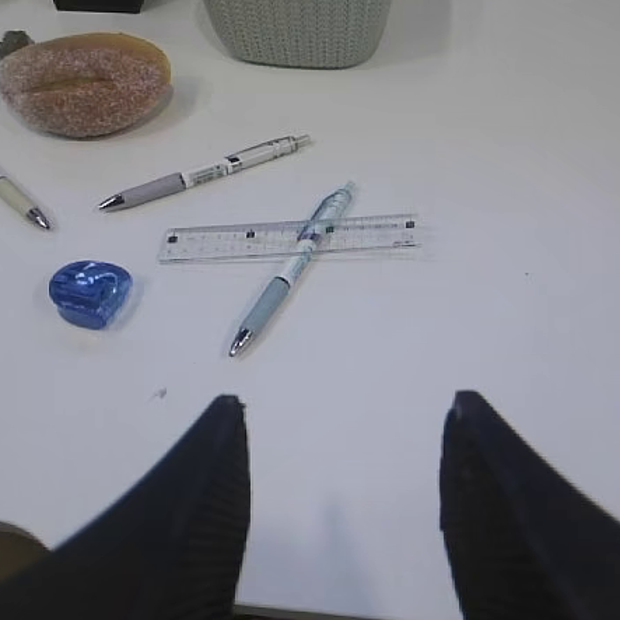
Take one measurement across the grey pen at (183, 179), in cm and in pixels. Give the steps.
True size ≈ 14.8 cm
Edge pixels: (100, 208), (308, 137)
Size in pixels = sqrt((308 - 100)^2 + (208 - 137)^2) = 220 px
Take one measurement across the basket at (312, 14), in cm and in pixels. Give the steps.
True size ≈ 13.3 cm
Edge pixels: (209, 13), (386, 13)
Size in pixels = 386 - 209 = 177 px
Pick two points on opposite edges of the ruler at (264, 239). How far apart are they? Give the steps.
True size ≈ 16.1 cm
Edge pixels: (162, 246), (417, 230)
Size in pixels = sqrt((417 - 162)^2 + (246 - 230)^2) = 256 px
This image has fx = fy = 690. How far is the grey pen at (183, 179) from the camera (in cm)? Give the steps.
Distance = focal length * true size / size in pixels = 690 * 14.8 / 220 = 46.4 cm
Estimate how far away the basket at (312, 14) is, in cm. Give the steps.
Distance = focal length * true size / size in pixels = 690 * 13.3 / 177 = 51.8 cm
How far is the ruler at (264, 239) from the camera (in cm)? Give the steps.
Distance = focal length * true size / size in pixels = 690 * 16.1 / 256 = 43.4 cm
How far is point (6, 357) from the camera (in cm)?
37.8
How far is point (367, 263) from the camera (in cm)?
42.0
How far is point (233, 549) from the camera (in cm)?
10.3
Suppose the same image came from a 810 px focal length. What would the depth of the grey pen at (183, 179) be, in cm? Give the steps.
Distance = focal length * true size / size in pixels = 810 * 14.8 / 220 = 54.5 cm
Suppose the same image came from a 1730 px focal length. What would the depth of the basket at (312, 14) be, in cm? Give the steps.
Distance = focal length * true size / size in pixels = 1730 * 13.3 / 177 = 130.0 cm
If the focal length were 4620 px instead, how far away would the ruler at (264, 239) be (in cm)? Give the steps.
Distance = focal length * true size / size in pixels = 4620 * 16.1 / 256 = 290.6 cm
